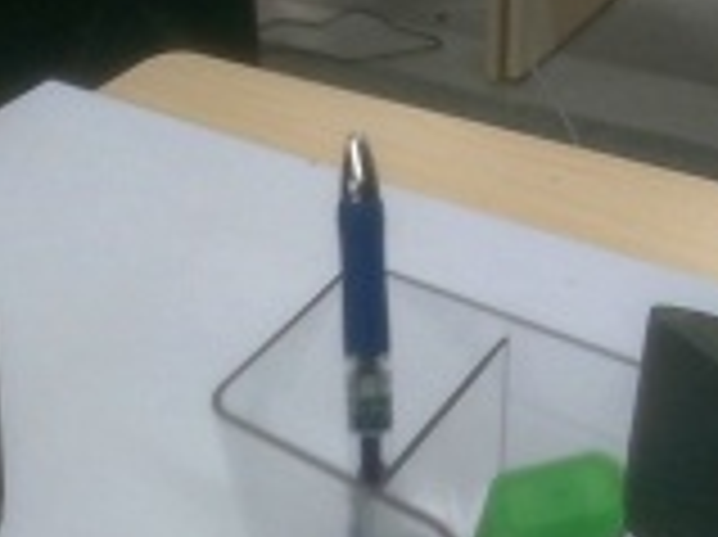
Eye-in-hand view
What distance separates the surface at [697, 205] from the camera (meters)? 0.480
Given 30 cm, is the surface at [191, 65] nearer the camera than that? no
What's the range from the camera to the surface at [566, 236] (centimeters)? 46.3
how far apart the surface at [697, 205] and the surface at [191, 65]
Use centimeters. 31.7
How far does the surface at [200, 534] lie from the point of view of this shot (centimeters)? 31.3
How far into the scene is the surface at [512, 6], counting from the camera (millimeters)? 1814
